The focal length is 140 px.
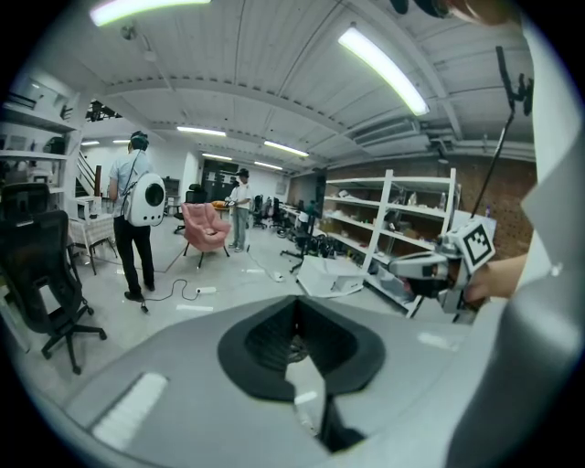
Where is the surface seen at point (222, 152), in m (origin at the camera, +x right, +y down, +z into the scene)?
(-2.883, -3.072, 4.826)

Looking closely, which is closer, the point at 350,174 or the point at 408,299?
the point at 408,299

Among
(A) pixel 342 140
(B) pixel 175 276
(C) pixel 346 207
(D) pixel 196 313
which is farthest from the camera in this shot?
(C) pixel 346 207

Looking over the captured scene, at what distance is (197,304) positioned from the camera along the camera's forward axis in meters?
1.14

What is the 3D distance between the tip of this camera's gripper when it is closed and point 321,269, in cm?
168.4

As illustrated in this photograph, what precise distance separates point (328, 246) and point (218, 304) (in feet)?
7.89

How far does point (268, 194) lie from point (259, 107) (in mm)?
4005

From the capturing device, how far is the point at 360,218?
3.09 meters

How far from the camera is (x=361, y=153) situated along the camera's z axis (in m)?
3.36

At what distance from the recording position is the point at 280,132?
3247 millimetres

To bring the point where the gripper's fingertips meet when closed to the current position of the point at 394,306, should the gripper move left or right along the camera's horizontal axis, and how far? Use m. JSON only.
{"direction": "right", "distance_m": 1.494}

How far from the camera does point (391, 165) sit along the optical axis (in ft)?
8.15

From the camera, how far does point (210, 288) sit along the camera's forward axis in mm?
1410

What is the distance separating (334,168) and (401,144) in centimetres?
274.6

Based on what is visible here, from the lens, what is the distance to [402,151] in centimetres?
203.3

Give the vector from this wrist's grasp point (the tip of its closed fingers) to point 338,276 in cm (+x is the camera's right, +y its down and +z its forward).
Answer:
(58.2, 58.8, 159.9)

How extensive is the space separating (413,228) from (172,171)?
22.267 feet

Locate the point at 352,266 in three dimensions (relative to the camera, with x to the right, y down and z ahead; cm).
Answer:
(97.8, 64.6, 215.7)

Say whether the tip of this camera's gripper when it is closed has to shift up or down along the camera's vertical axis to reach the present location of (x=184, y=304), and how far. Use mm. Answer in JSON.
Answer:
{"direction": "down", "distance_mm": 729}

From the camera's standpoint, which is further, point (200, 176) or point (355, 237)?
point (200, 176)

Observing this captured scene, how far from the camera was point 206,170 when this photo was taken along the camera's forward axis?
5.11 m

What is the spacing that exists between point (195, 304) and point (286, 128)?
3816 mm

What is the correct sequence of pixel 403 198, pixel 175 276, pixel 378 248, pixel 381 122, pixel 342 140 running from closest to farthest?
pixel 175 276
pixel 381 122
pixel 403 198
pixel 378 248
pixel 342 140

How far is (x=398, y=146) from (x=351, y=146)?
147.3cm

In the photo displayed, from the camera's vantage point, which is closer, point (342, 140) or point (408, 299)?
point (408, 299)

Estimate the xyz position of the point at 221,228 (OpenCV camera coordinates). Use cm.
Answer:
(-122.6, 0.4, 219.2)

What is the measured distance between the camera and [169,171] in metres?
3.59
